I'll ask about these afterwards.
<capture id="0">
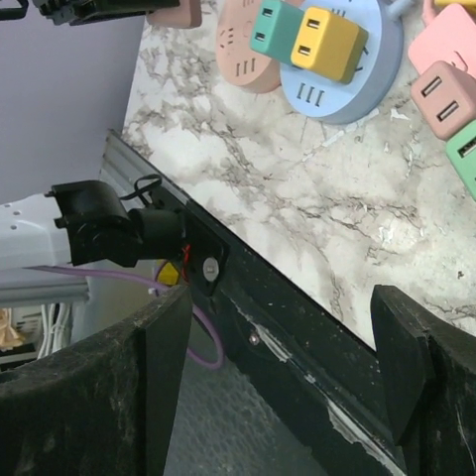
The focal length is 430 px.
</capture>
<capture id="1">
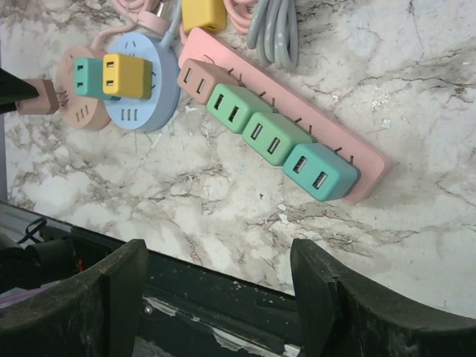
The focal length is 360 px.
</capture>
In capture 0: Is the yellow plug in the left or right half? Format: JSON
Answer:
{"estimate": "right"}
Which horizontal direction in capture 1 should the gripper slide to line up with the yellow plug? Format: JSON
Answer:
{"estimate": "left"}
